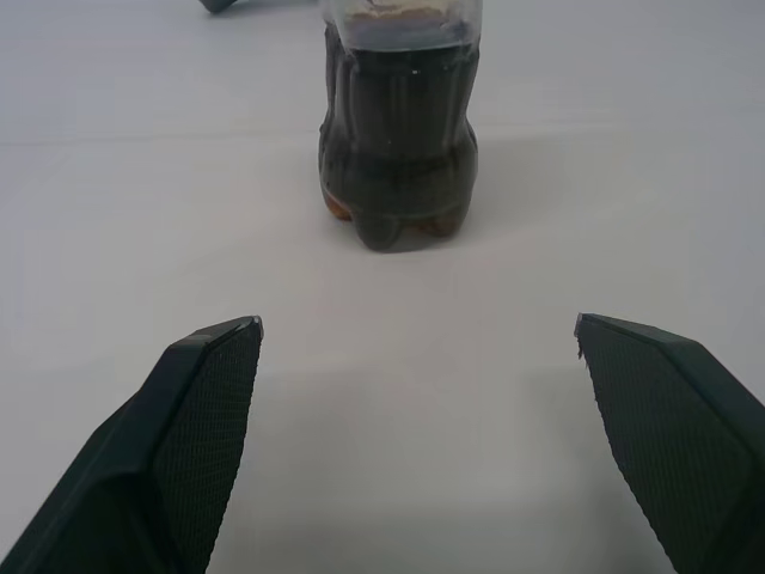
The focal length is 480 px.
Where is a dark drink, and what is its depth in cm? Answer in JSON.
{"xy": [398, 144], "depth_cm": 15.4}
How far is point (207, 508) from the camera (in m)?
0.07
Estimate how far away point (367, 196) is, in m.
0.17
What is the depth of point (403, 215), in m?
0.17
